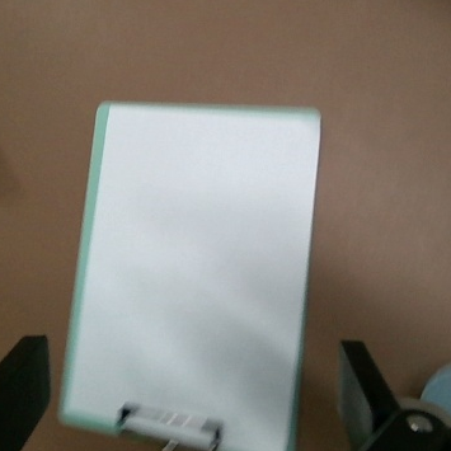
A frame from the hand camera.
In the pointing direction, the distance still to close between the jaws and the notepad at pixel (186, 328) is 0.271 m.
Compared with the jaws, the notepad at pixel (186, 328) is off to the left.
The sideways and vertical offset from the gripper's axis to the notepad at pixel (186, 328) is 0.027 m to the left and 0.114 m down.
